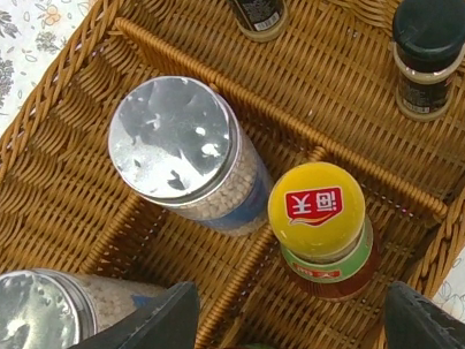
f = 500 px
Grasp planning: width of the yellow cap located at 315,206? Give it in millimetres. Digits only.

32

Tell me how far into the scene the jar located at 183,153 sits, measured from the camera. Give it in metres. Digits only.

0.218

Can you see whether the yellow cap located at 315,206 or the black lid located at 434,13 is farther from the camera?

black lid

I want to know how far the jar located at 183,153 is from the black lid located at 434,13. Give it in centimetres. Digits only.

15.2

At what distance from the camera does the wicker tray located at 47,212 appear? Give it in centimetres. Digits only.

37.9

